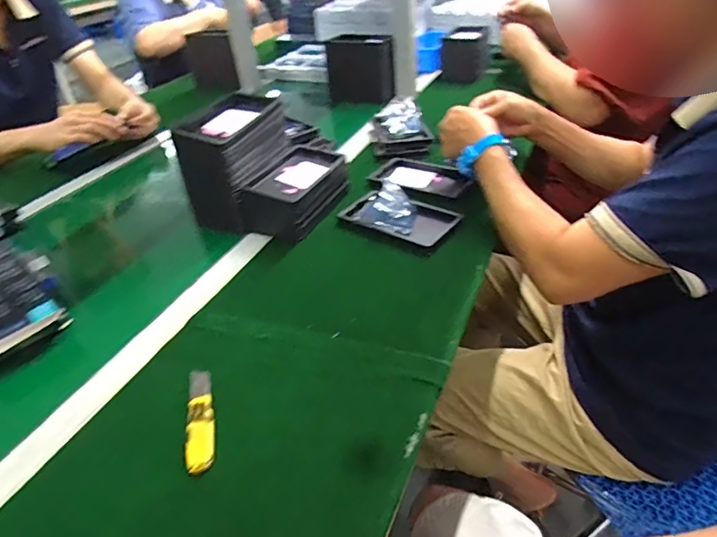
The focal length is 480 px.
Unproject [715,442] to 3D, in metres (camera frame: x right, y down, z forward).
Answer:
(0.466, 0.228, 0.630)

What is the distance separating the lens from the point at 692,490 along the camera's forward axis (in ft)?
2.268

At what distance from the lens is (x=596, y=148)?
78.3 centimetres

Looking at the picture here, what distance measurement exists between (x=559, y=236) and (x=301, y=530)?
40.0 centimetres

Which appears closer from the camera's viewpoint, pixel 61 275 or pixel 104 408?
pixel 104 408

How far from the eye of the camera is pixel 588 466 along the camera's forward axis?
70.5 centimetres

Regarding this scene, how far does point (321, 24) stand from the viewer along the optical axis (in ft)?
4.661

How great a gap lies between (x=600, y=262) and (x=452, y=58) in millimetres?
804

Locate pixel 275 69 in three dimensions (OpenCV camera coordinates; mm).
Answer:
(-214, -515, 1246)

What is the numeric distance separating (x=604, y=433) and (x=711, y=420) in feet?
0.423

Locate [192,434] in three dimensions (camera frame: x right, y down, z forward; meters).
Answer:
(-0.148, 0.148, 0.430)

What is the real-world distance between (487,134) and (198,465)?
1.741 ft

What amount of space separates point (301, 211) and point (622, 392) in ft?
1.649

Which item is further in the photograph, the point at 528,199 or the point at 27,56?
the point at 27,56

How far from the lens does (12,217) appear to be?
0.760m

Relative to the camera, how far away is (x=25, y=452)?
44.9cm

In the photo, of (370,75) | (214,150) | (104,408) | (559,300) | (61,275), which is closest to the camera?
(104,408)

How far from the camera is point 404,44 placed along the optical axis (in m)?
1.037

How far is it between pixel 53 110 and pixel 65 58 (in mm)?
131

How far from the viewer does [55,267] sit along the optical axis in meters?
1.267

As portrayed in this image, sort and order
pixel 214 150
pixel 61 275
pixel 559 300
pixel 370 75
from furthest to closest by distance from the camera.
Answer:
pixel 61 275 → pixel 370 75 → pixel 214 150 → pixel 559 300

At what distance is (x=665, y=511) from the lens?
2.230ft

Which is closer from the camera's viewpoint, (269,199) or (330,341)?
(330,341)
